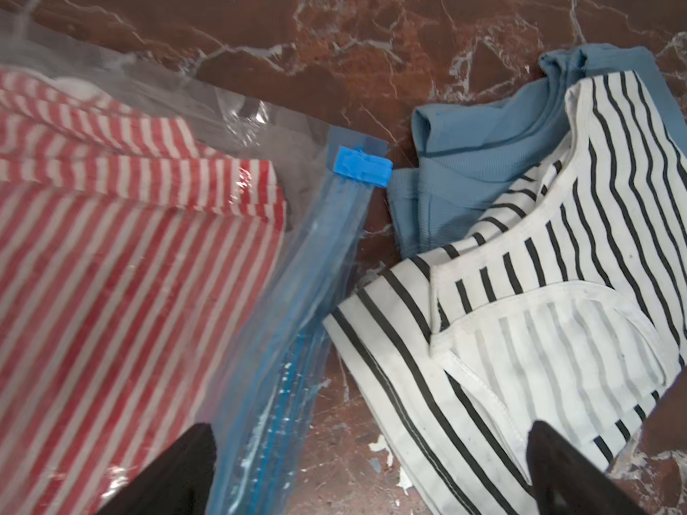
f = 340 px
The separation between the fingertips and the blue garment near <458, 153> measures 17.8 cm.
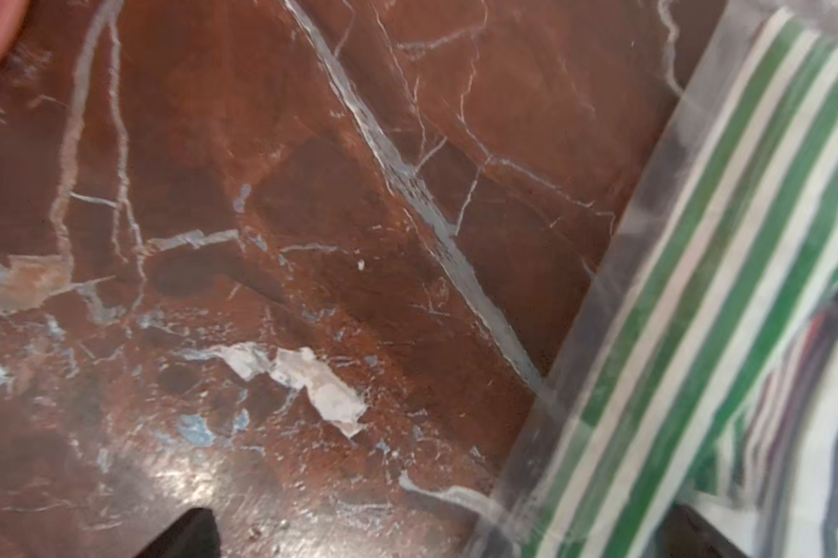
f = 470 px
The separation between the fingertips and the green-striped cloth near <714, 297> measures 10.8 cm.
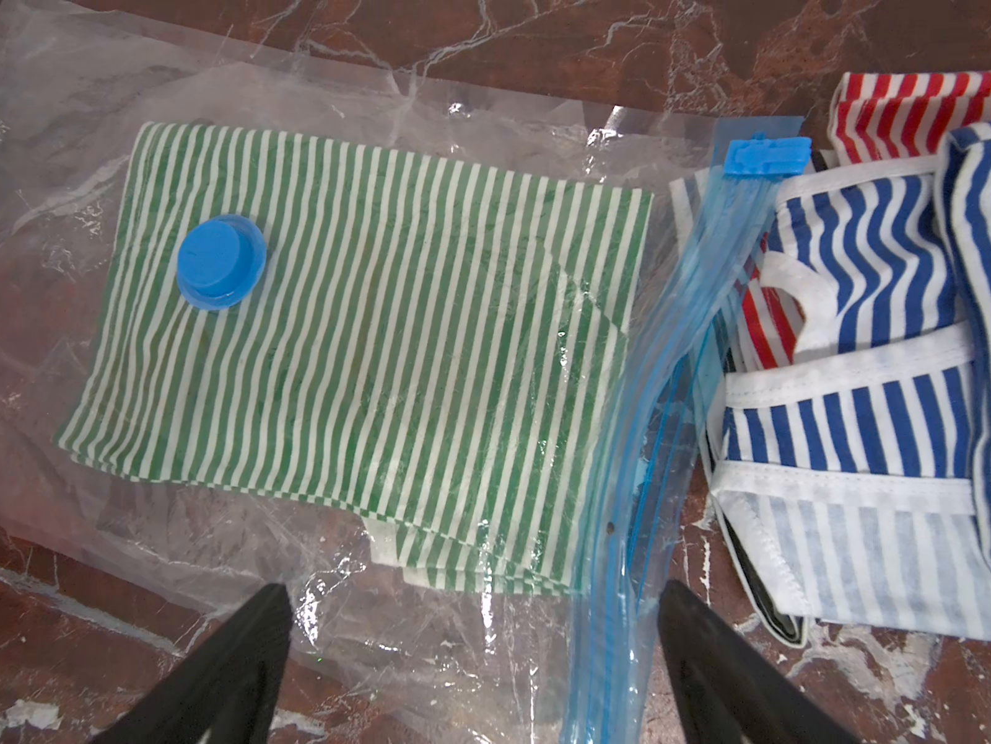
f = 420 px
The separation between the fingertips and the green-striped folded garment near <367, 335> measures 16.0 cm.
